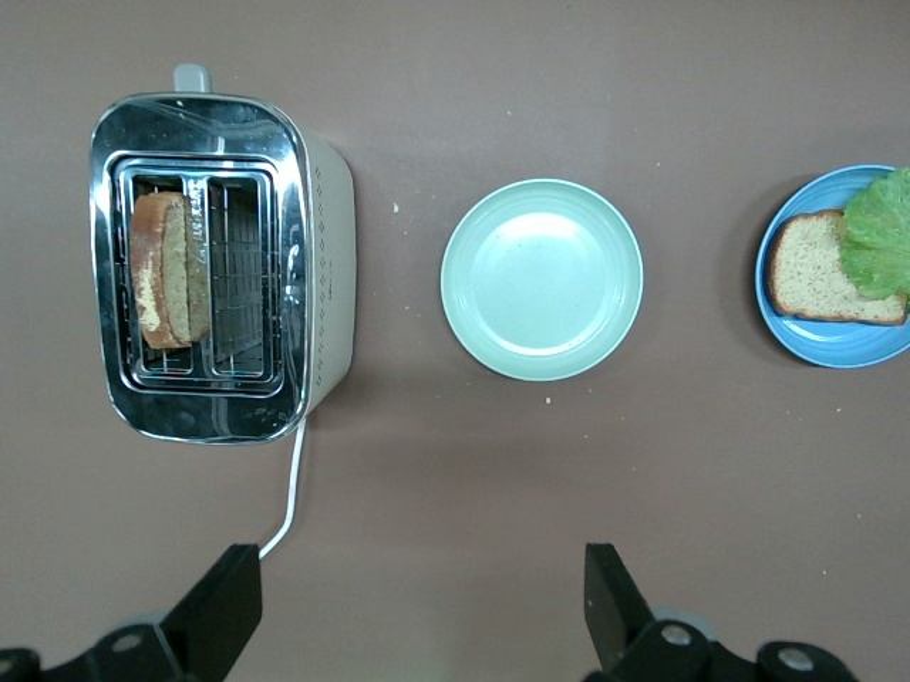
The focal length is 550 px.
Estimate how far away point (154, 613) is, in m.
0.639
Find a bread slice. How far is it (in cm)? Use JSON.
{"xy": [811, 287], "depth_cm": 54.4}
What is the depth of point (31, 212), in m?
0.558
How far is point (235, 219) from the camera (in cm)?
41.6
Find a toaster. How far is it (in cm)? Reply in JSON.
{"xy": [266, 191], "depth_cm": 37.6}
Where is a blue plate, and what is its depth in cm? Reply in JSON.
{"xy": [829, 344], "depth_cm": 56.4}
